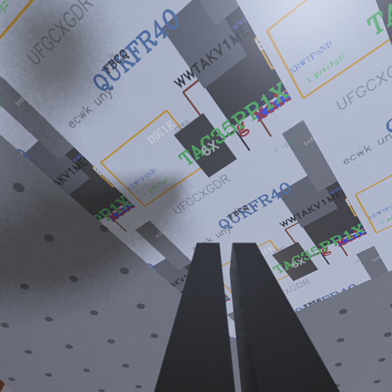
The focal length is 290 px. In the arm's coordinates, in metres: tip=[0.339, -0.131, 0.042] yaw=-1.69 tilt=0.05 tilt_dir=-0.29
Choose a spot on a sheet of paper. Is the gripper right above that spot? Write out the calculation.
Sheet of paper: pixel (214, 128)
Spot straight below the gripper: (213, 168)
Offset right in the picture: about 0.000 m
Offset up in the picture: about 0.025 m
Picture right, in the arm's axes = (cos(yaw), sin(yaw)) = (cos(-1.69), sin(-1.69)) = (-0.119, -0.993)
Picture up, in the arm's axes = (-sin(yaw), cos(yaw)) = (0.993, -0.119)
Move = offset right * picture right + offset up * picture up = 0.000 * (-0.119, -0.993) + 0.025 * (0.993, -0.119) = (0.025, -0.003) m
Target = tip + move = (0.339, -0.131) + (0.025, -0.003) = (0.364, -0.134) m
Length of the move = sqrt(0.025^2 + (-0.003)^2) = 0.025 m
Lined up (within 0.02 m)? 0.025 >= 0.02, so no
